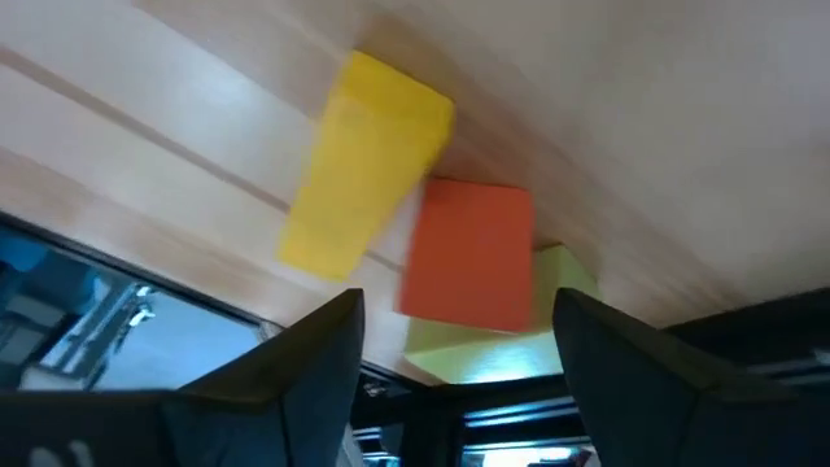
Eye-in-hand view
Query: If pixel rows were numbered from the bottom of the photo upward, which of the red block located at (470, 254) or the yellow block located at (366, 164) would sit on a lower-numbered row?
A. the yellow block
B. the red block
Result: B
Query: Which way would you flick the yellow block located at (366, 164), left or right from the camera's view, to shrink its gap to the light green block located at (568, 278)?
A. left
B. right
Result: B
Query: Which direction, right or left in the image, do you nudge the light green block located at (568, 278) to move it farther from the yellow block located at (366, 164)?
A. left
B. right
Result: B
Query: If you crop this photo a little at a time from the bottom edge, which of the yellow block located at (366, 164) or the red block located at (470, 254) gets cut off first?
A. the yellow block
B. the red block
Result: B
